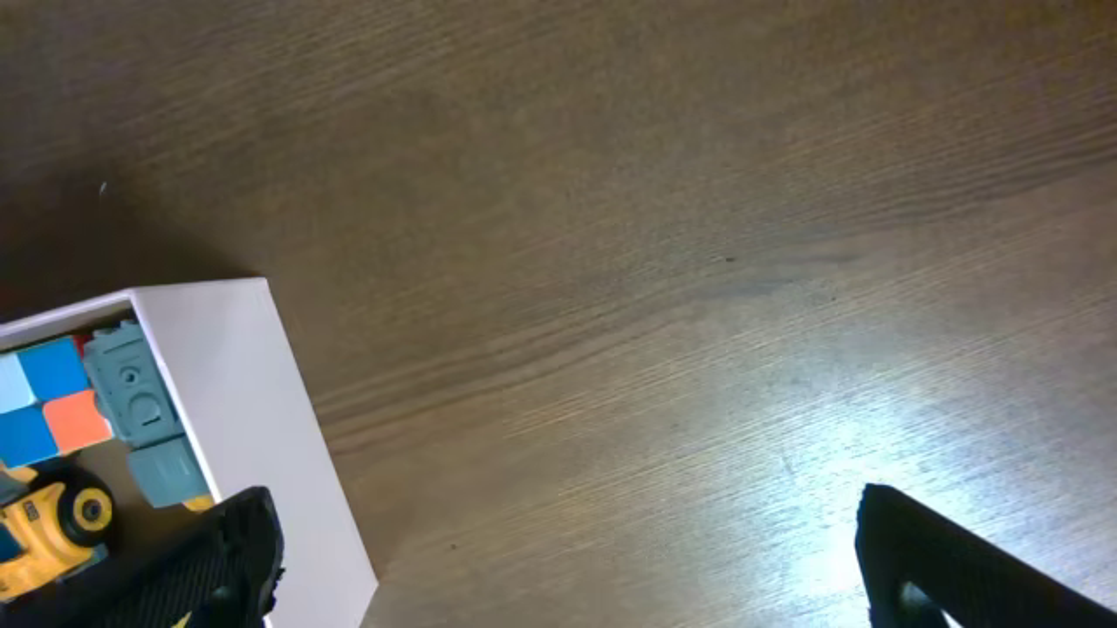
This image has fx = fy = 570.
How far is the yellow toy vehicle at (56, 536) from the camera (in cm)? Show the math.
Actual size ~ 5.1 cm
Edge pixels: (56, 473), (56, 580)
Apparent size = 580 - 473 = 107 px
Depth = focal length * actual size / apparent size = 570 * 5.1 / 107 = 27.2 cm
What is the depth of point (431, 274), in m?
0.306
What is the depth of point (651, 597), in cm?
33.0
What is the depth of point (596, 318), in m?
0.312
